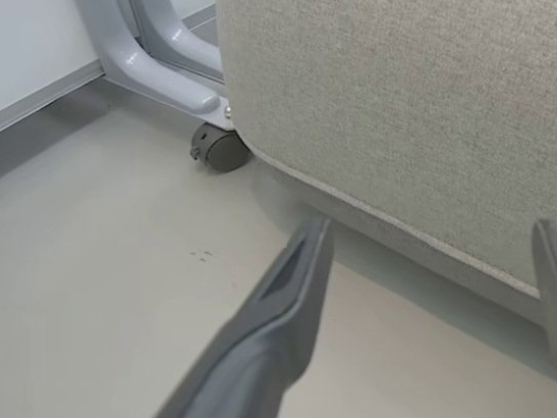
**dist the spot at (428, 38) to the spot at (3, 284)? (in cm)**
About 45.5 centimetres apart.

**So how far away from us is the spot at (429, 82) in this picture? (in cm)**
About 28.9 centimetres.

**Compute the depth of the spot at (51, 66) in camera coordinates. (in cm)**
Close to 61.6 centimetres.

